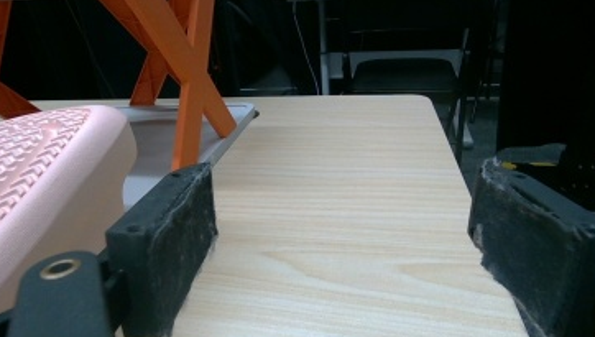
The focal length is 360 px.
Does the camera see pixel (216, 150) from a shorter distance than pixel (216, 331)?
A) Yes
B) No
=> B
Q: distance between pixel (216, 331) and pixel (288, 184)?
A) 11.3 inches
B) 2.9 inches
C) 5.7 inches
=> C
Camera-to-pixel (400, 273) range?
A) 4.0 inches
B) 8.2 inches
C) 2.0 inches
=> B
